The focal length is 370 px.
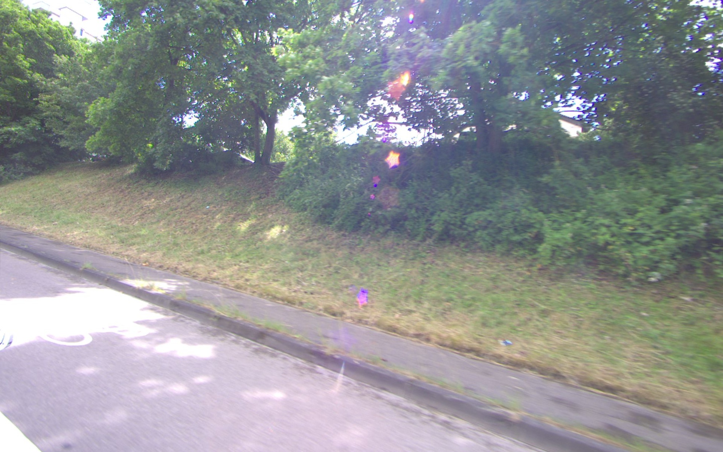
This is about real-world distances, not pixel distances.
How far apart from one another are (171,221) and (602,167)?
1284 cm

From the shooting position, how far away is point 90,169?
2444 centimetres

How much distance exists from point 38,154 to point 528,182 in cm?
3159

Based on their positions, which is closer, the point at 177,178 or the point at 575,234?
the point at 575,234

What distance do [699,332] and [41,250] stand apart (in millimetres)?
12942

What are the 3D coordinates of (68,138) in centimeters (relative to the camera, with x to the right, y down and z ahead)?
(-1844, -585, 2325)

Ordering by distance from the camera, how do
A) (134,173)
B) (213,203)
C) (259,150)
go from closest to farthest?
(213,203) < (259,150) < (134,173)

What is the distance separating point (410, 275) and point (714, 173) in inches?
214

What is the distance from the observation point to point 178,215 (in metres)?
13.2

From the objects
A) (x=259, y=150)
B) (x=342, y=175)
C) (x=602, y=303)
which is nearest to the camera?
(x=602, y=303)

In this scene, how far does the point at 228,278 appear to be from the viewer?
7.74m

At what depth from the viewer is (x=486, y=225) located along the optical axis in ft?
26.8

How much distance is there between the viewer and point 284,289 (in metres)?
7.04

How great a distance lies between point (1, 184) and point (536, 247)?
30.6 meters

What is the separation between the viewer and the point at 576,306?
5909 mm

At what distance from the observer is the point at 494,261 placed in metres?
7.45

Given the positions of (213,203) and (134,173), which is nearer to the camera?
(213,203)

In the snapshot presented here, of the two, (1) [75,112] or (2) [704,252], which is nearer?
(2) [704,252]

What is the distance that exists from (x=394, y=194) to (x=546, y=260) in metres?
4.13

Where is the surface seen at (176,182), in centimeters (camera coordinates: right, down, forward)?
(-896, -251, 1786)

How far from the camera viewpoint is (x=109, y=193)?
1778cm

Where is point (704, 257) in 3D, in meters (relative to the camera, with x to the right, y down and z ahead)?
(5.47, 0.34, 5.96)

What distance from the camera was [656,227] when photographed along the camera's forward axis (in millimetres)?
6100
